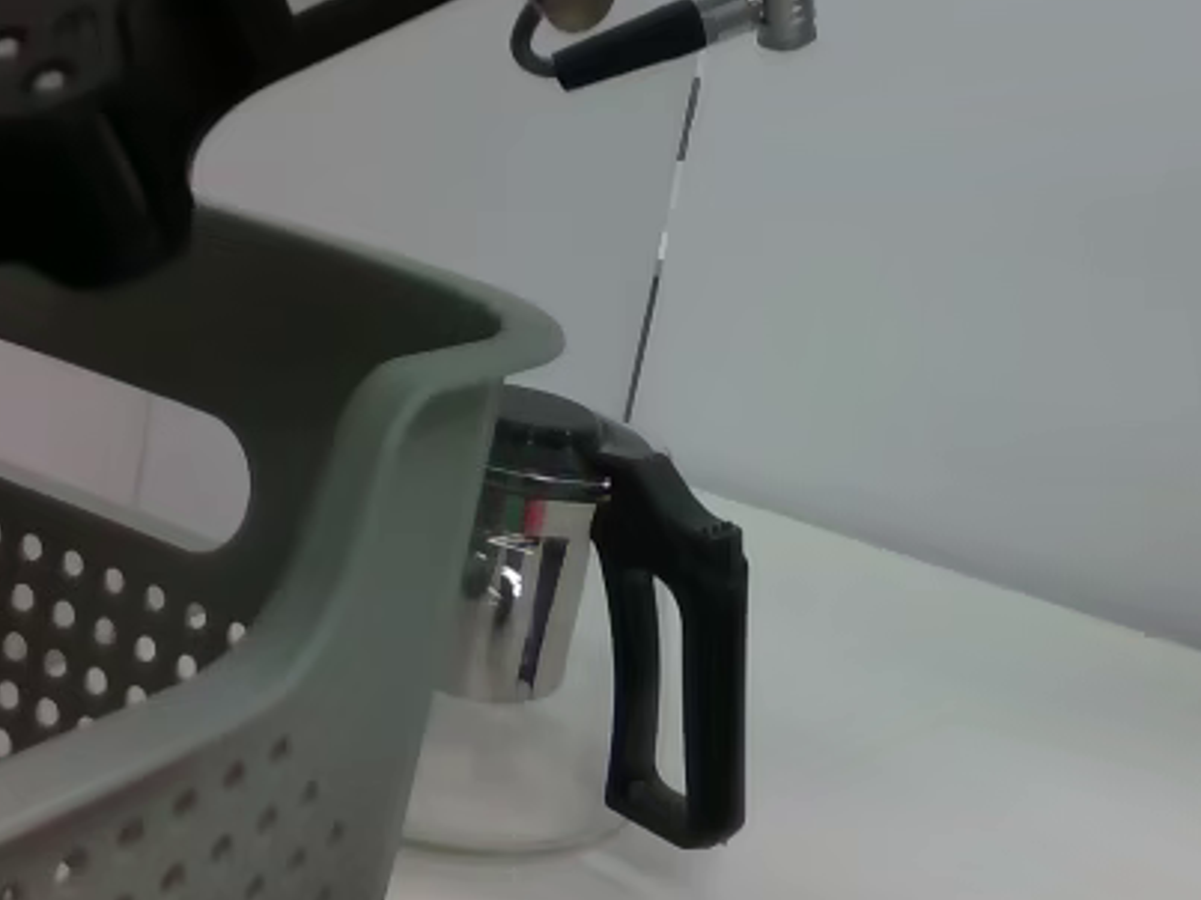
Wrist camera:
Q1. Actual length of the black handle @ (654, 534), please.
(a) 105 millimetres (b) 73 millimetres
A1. a

